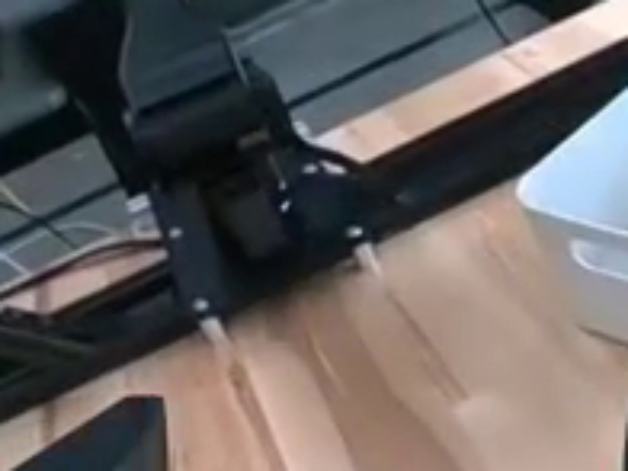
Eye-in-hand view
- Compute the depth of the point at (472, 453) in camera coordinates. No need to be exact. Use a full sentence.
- Measured from the camera, the point at (472, 453) is 19 inches away.
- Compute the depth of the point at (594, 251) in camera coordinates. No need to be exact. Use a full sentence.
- Measured from the camera, the point at (594, 251) is 19 inches away.
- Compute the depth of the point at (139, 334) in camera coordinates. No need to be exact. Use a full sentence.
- Measured from the camera, the point at (139, 334) is 26 inches away.
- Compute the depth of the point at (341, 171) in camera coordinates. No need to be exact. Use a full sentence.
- Measured from the camera, the point at (341, 171) is 28 inches away.
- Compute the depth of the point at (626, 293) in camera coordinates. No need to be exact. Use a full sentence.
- Measured from the camera, the point at (626, 293) is 19 inches away.
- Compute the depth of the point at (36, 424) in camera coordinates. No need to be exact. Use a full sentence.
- Measured from the camera, the point at (36, 424) is 25 inches away.
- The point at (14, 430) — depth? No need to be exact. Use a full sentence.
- The point at (14, 430) is at a depth of 25 inches.
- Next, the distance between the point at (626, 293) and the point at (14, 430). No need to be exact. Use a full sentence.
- The actual distance between the point at (626, 293) and the point at (14, 430) is close to 15 inches.
